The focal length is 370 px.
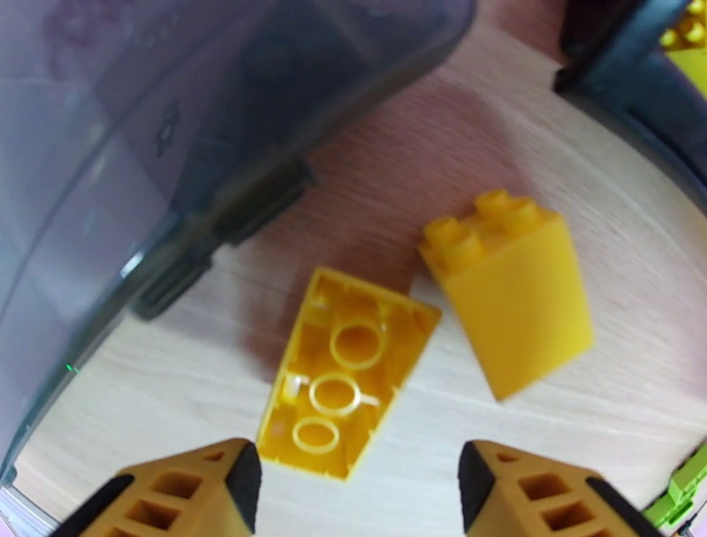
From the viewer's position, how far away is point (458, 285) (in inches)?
2.96

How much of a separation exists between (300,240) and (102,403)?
113 mm

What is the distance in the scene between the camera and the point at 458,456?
133mm

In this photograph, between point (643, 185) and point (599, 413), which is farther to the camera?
point (599, 413)

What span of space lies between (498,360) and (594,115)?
6.4 cm

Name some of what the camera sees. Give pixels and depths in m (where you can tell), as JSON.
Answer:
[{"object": "table", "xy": [619, 414], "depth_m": 0.134}, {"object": "tray", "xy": [177, 133]}]

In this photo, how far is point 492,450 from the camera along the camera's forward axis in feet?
0.264

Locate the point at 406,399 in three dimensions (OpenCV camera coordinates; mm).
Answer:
(17, 42, 122)

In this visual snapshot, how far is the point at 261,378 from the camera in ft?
0.383

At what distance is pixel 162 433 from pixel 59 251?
0.373 ft

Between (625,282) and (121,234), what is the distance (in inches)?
5.90

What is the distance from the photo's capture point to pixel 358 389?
0.097 metres

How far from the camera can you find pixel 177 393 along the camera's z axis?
11.9 centimetres

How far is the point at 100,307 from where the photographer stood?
46mm

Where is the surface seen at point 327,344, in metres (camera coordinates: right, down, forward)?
(-0.008, 0.018, 0.098)

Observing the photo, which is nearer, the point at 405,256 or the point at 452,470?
the point at 405,256

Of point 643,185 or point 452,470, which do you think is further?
point 452,470

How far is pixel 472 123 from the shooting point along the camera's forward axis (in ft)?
0.307
